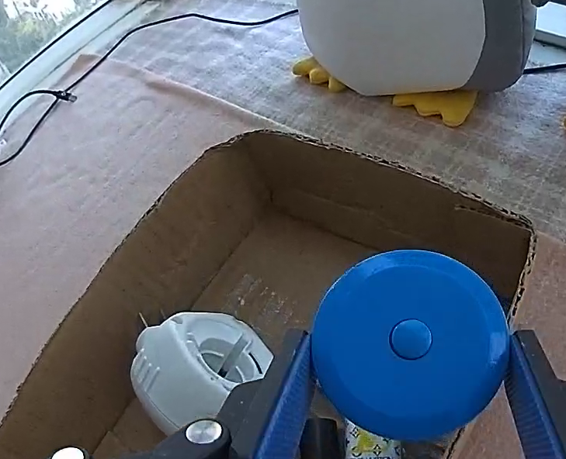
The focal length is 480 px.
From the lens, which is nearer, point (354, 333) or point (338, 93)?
point (354, 333)

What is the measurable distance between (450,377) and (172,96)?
1.248 feet

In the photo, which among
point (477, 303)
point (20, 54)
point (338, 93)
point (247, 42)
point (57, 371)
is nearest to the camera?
point (477, 303)

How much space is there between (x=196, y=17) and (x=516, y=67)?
38.9 centimetres

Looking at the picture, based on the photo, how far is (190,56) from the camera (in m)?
0.465

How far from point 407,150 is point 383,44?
0.233 ft

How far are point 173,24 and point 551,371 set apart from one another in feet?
1.834

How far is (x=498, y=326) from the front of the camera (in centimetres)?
10.3

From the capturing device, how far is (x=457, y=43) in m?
0.260

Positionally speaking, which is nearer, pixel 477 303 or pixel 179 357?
pixel 477 303

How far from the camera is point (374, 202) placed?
0.732 ft

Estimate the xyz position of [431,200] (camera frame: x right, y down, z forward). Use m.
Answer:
(0.061, -0.012, 0.192)

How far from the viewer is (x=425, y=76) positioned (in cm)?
28.7

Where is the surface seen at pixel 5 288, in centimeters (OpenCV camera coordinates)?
(-23.2, 4.7, 34.5)

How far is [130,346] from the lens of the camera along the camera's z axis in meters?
0.238

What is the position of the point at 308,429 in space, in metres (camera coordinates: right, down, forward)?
(0.007, 0.082, 0.187)

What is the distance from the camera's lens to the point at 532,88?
0.293m

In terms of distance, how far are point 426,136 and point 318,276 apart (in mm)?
121

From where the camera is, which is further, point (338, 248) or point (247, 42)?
point (247, 42)

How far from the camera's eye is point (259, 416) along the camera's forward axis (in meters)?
0.086

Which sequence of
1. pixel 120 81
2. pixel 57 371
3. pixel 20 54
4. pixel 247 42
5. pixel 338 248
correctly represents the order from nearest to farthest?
pixel 57 371 < pixel 338 248 < pixel 247 42 < pixel 120 81 < pixel 20 54

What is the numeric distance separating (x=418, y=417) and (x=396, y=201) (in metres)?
0.126

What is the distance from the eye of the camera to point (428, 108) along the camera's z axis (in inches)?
11.80
